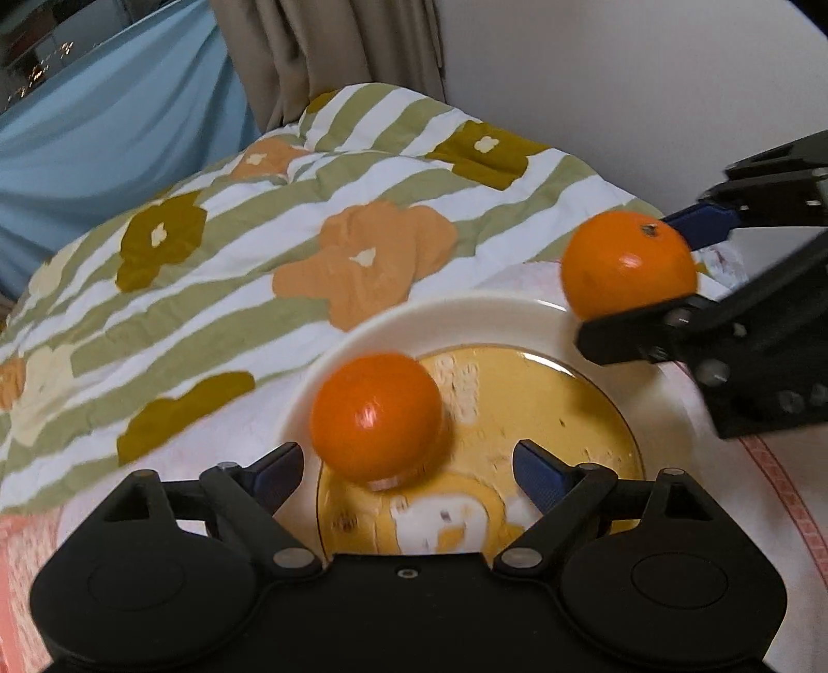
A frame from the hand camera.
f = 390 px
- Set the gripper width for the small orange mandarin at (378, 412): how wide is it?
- 0.057 metres
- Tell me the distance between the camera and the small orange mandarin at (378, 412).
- 0.153 metres
